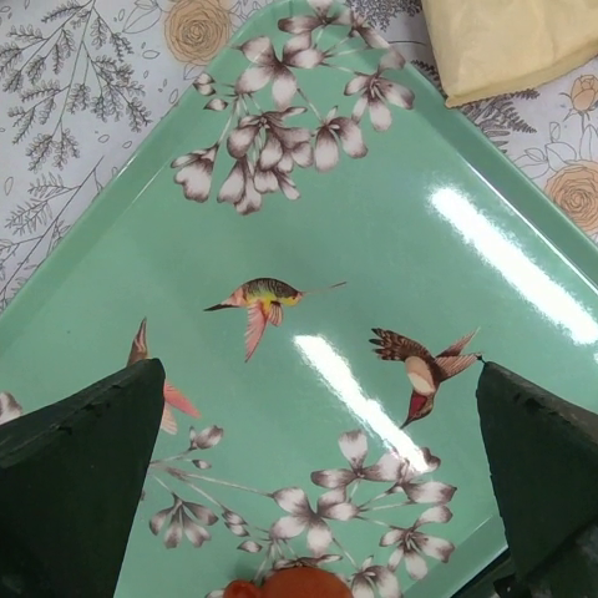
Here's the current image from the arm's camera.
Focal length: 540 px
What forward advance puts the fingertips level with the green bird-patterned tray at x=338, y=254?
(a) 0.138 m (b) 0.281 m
a
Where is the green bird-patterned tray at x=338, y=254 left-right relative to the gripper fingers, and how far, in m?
0.010 m to the right
